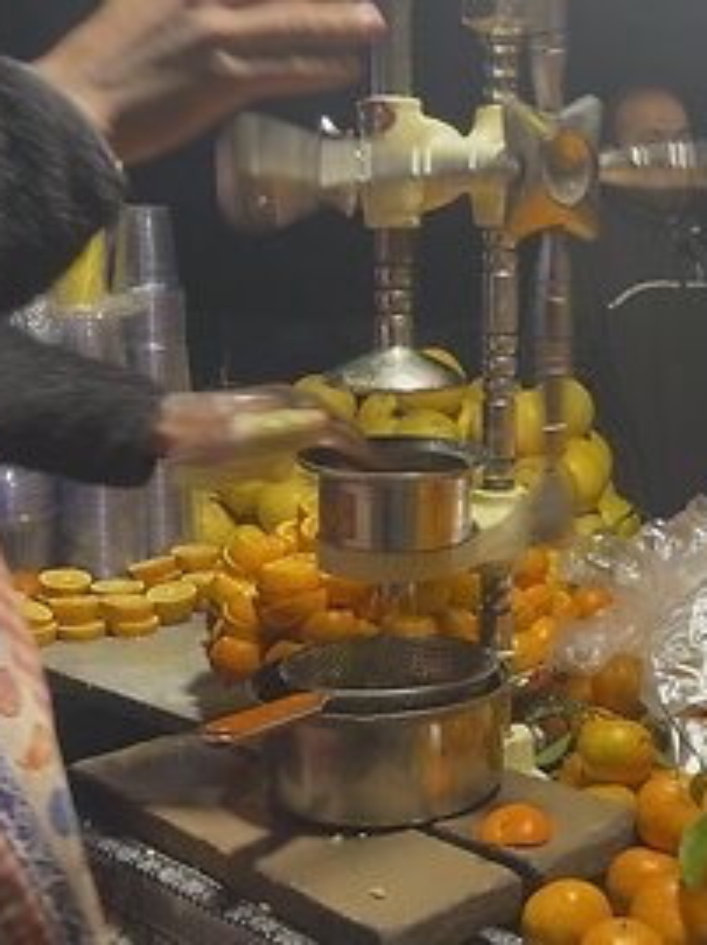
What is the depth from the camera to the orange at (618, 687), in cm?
135.4
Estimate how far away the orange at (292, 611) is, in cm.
138.6
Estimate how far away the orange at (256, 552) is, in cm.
143.8
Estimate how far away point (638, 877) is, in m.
1.137
